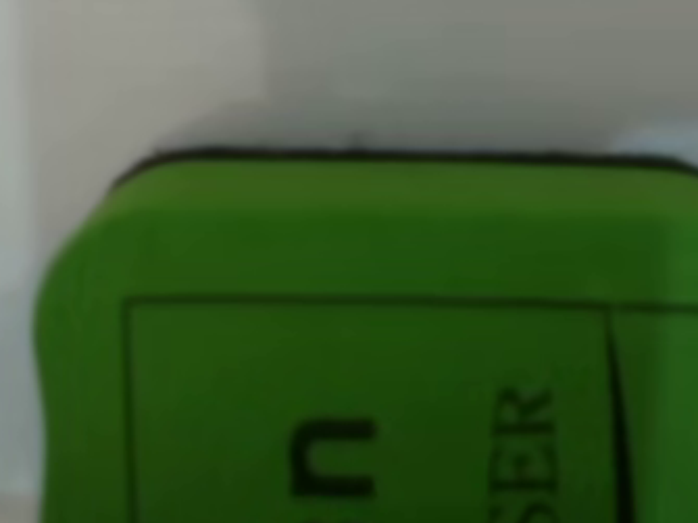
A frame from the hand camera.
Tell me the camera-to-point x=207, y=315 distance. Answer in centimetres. 9.0
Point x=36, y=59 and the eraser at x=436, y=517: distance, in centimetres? 5.4
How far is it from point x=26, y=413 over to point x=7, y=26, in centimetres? 3.7
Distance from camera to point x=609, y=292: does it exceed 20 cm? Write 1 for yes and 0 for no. 0
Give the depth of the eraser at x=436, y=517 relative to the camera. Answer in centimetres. 9.3
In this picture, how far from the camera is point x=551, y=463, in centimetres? 9.3
